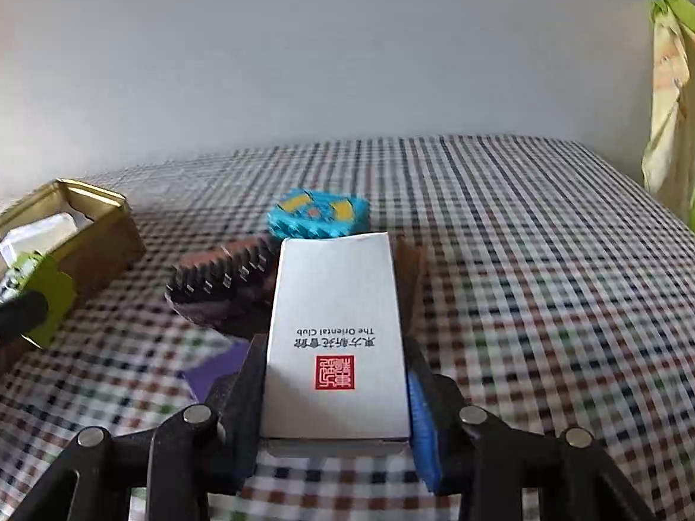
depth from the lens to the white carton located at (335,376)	9.6 cm
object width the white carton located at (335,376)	3.9 cm
